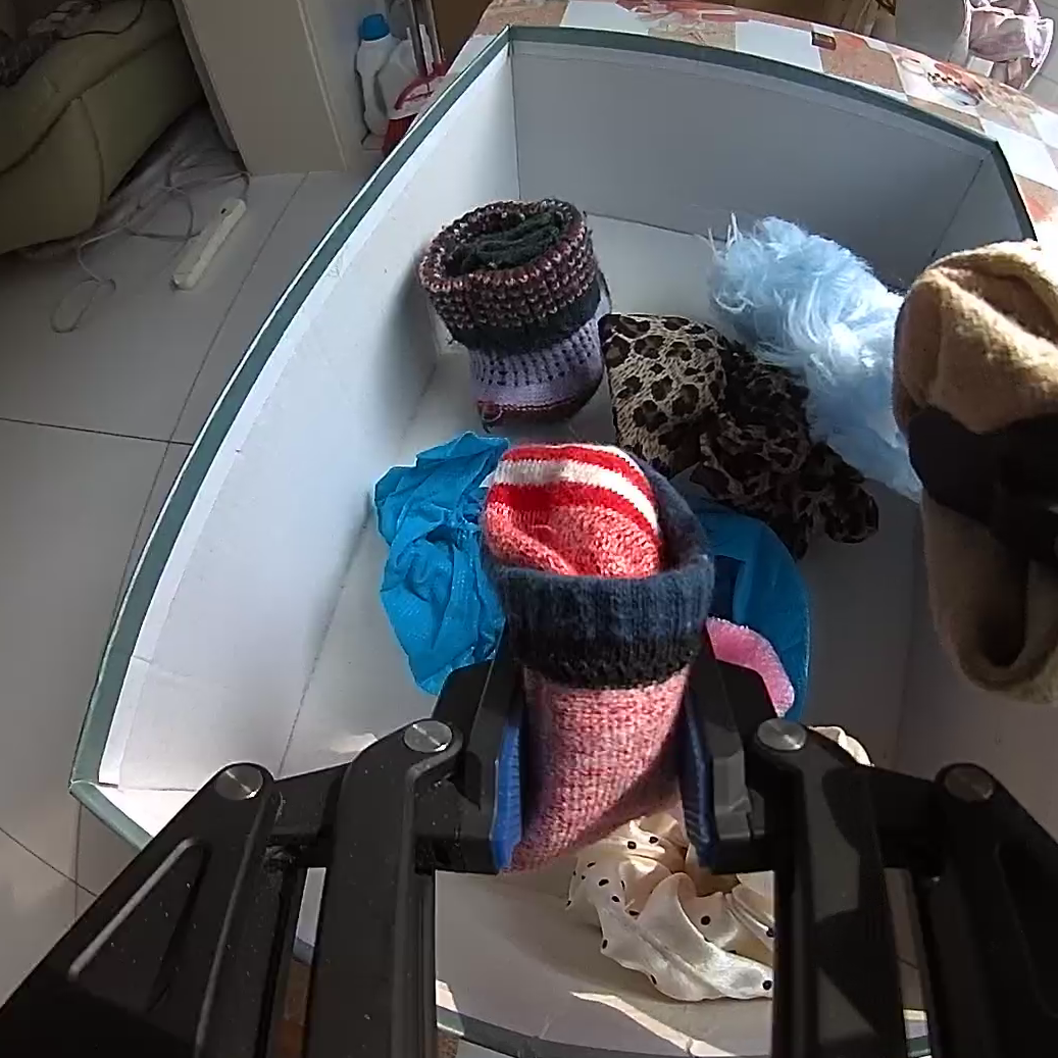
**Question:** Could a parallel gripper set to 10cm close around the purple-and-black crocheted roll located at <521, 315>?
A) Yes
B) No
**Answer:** A

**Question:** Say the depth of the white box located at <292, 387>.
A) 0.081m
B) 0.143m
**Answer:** B

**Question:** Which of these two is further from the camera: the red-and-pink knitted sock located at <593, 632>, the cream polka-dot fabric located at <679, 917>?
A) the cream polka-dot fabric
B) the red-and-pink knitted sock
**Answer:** A

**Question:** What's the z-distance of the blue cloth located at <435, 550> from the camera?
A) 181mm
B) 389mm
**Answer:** A

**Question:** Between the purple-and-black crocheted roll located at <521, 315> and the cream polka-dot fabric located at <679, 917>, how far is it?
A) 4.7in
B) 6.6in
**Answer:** B

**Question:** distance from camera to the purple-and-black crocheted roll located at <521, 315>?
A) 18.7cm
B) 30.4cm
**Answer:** A

